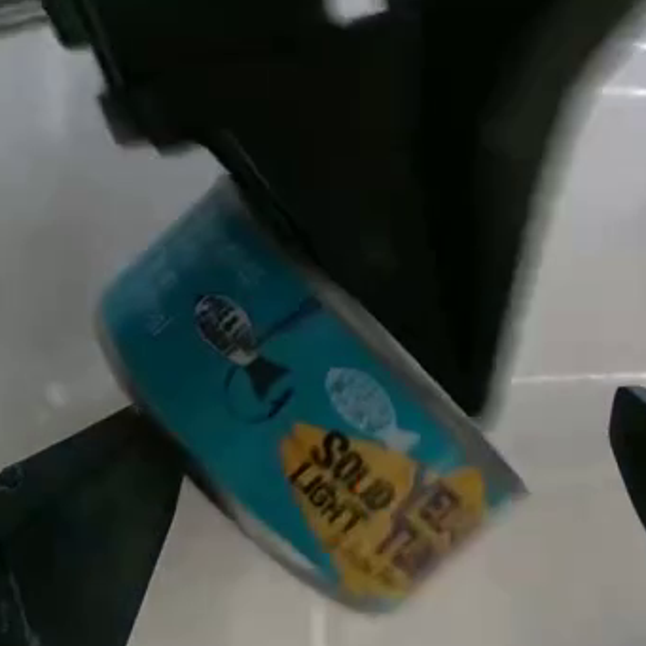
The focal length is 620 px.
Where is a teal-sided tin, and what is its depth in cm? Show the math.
Location: (349, 466)
Edge pixels: (145, 254), (439, 562)
Span in the image = √((439 − 145)² + (562 − 254)²) = 426 px
Physical span ≈ 5.7 cm
Depth = focal length × physical span / span in the image = 620 × 5.7 / 426 = 8.3 cm
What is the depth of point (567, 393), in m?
0.194
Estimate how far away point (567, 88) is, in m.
0.076
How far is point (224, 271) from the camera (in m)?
0.076
